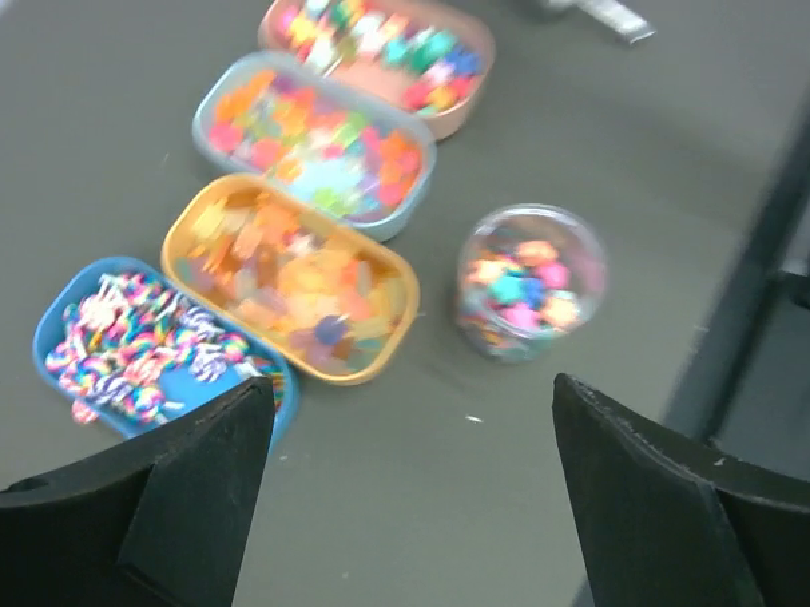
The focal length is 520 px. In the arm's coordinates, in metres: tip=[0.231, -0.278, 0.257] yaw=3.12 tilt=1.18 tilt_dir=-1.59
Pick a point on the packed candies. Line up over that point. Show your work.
Packed candies: pixel (521, 286)
Going straight down, the gripper lands at: (425, 448)
Error right in the picture ≈ 0.069 m
Error up in the picture ≈ 0.104 m
Picture right, in the arm's axes = (cos(yaw), sin(yaw)) = (cos(3.12), sin(3.12)) = (-1.000, 0.022)
Picture up, in the arm's axes = (-sin(yaw), cos(yaw)) = (-0.022, -1.000)
Move = error right × picture right + error up × picture up = 0.069 × (-1.000, 0.022) + 0.104 × (-0.022, -1.000) = (-0.071, -0.102) m
New position = tip + move = (0.231, -0.278) + (-0.071, -0.102) = (0.160, -0.380) m
Distance to move = √((-0.071)² + (-0.102)²) = 0.124 m
Lined up before moving (within 0.02 m)? 0.124 ≥ 0.02, so no
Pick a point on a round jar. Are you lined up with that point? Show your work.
Round jar: pixel (467, 286)
Going straight down, the gripper lands at: (425, 448)
Error right in the picture ≈ 0.031 m
Error up in the picture ≈ 0.104 m
Picture right, in the arm's axes = (cos(yaw), sin(yaw)) = (cos(3.12), sin(3.12)) = (-1.000, 0.022)
Picture up, in the arm's axes = (-sin(yaw), cos(yaw)) = (-0.022, -1.000)
Move = error right × picture right + error up × picture up = 0.031 × (-1.000, 0.022) + 0.104 × (-0.022, -1.000) = (-0.033, -0.103) m
New position = tip + move = (0.231, -0.278) + (-0.033, -0.103) = (0.198, -0.381) m
Distance to move = √((-0.033)² + (-0.103)²) = 0.108 m
Lined up (within 0.02 m)? 0.108 ≥ 0.02, so no
